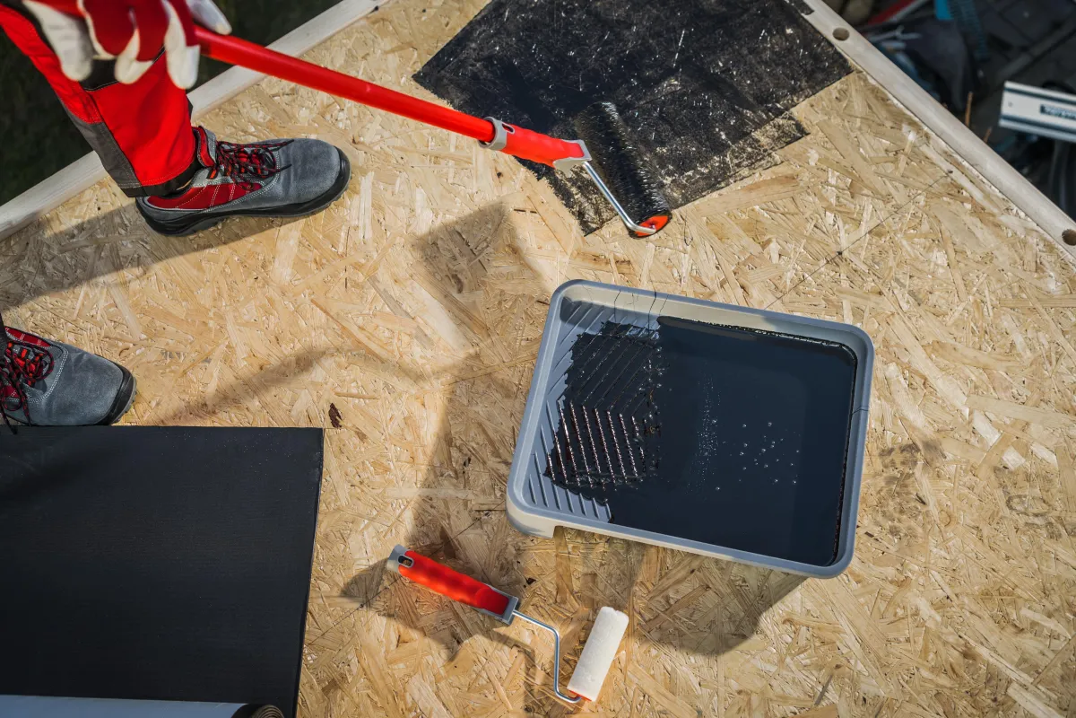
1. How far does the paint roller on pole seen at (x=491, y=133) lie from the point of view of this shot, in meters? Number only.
1.139
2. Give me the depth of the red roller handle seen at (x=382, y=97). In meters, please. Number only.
1.077
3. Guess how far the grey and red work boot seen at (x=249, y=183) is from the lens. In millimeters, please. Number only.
1308
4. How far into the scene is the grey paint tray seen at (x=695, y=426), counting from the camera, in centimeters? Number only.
113.3
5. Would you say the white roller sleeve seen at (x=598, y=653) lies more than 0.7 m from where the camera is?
Yes
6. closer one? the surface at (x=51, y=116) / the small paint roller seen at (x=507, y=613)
small paint roller seen at (x=507, y=613)
